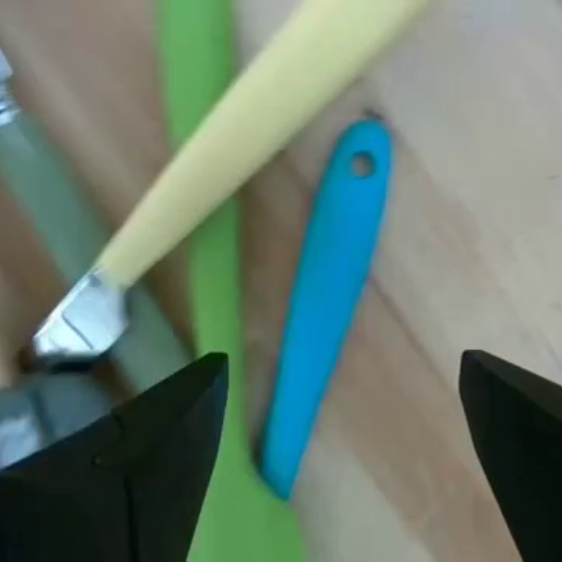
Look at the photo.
Input: Horizontal direction for moving the blue handle at [322, 297] to the green handle at [208, 234]? (left/right)
Output: Left.
Input: Compared with the blue handle at [322, 297], is the cream handle at [252, 127] down or up in the picture?
Output: Up.
Input: To reach the cream handle at [252, 127] in this image, which way should the green handle at [208, 234] go vertically?
Output: Up.
